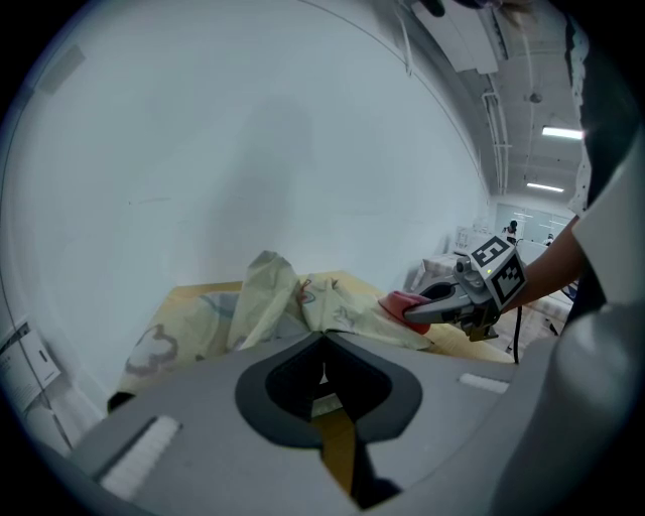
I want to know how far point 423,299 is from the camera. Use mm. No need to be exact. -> 211
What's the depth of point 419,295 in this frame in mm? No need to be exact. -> 220
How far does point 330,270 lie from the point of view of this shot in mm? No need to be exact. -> 608
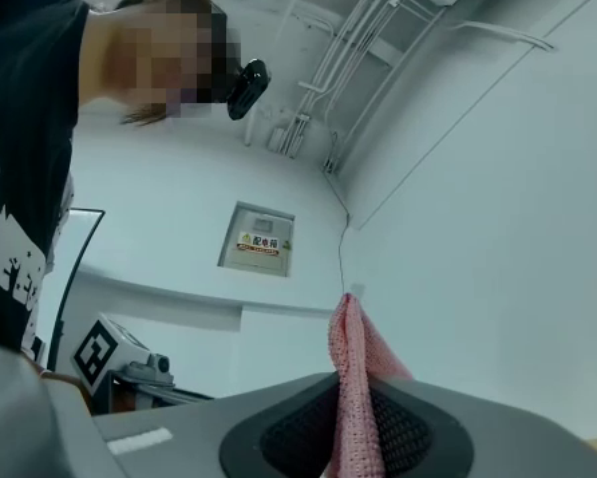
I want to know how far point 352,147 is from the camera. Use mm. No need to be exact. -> 1920
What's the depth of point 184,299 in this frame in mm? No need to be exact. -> 1198
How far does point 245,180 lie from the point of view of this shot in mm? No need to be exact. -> 1738
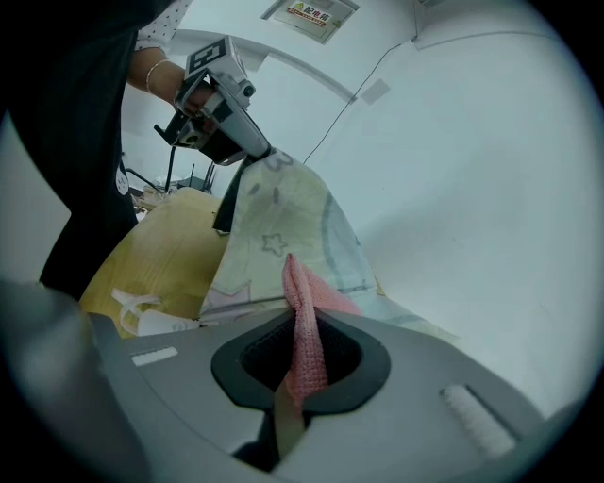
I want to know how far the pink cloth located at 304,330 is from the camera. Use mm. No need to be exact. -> 89
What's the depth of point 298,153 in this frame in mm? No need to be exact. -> 963
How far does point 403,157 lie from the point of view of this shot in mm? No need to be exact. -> 450
